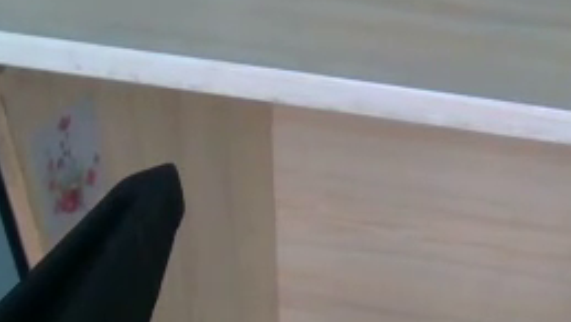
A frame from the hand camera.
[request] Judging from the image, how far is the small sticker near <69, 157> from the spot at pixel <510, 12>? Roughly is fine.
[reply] 31 centimeters
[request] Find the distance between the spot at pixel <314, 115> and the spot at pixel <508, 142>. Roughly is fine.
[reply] 24 centimeters
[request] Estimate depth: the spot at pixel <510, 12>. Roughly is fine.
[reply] 44 centimeters
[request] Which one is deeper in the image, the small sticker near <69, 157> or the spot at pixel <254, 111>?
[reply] the spot at pixel <254, 111>
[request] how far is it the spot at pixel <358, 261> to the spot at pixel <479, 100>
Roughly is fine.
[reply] 71 centimeters
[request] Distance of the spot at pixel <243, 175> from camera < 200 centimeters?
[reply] yes
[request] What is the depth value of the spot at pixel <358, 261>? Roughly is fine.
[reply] 103 centimeters
